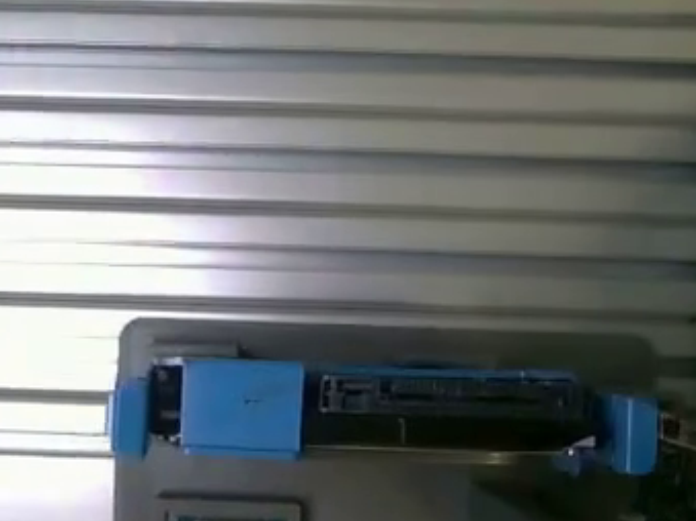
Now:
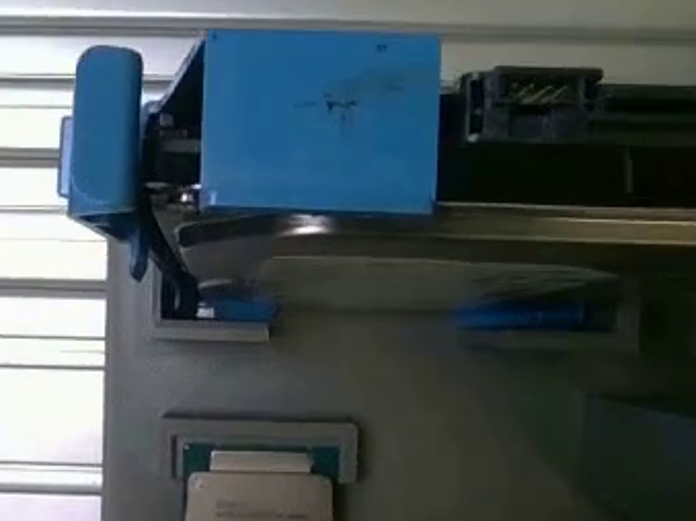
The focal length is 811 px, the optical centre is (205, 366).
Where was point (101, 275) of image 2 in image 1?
[113, 388]
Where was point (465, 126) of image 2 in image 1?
[319, 402]
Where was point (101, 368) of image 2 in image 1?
[112, 458]
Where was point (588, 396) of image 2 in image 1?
[472, 482]
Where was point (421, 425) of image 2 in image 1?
[349, 503]
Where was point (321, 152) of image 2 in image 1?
[241, 426]
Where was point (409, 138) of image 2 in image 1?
[286, 419]
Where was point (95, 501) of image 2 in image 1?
out of view
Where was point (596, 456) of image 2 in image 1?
out of view
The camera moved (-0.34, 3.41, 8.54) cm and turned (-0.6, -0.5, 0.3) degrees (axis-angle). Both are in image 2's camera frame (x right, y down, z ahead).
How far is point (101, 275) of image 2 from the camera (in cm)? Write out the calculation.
Match in image 1: (113, 388)
Lens distortion: small
Without the rotation = (113, 388) rotated by (0.6, 0.5, -0.3) degrees = (120, 380)
Disparity in y = 380 − 275 = 105 px
Pixels from centre = 380 − 366 = 14 px
Depth = (focal length × move down − pixels from centre × move ahead) ÷ disparity = (811 × 3.41 − 14 × 8.54) ÷ 105 = (2765.51 − 119.56) ÷ 105 = 2645.95 ÷ 105 = 25.2 cm
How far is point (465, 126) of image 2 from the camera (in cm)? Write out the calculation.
Match in image 1: (319, 402)
Lens distortion: small
Without the rotation = (319, 402) rotated by (0.6, 0.5, -0.3) degrees = (326, 393)
Disparity in y = 393 − 126 = 267 px
Pixels from centre = 393 − 366 = 27 px
Depth = (focal length × move down − pixels from centre × move ahead) ÷ disparity = (811 × 3.41 − 27 × 8.54) ÷ 267 = (2765.51 − 230.58) ÷ 267 = 2534.93 ÷ 267 = 9.5 cm
